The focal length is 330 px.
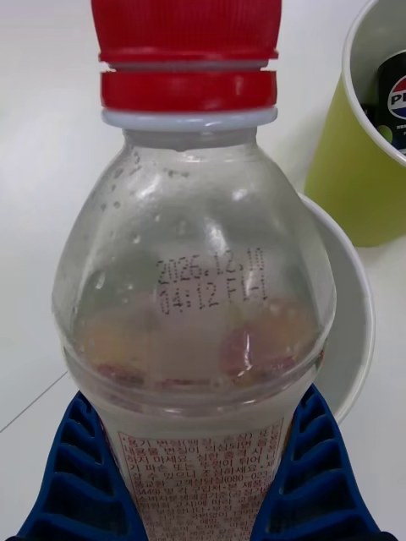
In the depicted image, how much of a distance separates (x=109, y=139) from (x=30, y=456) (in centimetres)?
45.0

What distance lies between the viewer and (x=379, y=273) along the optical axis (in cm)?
44.8

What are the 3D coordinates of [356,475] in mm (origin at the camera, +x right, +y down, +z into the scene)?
(188, 247, 401)

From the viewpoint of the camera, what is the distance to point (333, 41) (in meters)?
0.519

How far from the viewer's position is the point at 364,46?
1.021 feet

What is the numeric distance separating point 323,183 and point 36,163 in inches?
16.17

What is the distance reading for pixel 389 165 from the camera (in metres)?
0.255

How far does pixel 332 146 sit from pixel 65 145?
387 mm

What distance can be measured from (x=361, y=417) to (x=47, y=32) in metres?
0.744

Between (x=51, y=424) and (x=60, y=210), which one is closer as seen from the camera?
(x=51, y=424)

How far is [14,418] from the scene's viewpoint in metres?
0.429

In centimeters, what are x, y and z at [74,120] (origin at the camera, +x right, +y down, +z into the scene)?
(-19.6, -23.5, 51.0)

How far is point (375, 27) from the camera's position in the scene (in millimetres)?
300

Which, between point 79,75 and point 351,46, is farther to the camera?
point 79,75

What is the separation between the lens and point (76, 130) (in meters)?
0.507

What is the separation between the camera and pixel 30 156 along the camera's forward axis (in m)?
0.500

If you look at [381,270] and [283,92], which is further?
[283,92]
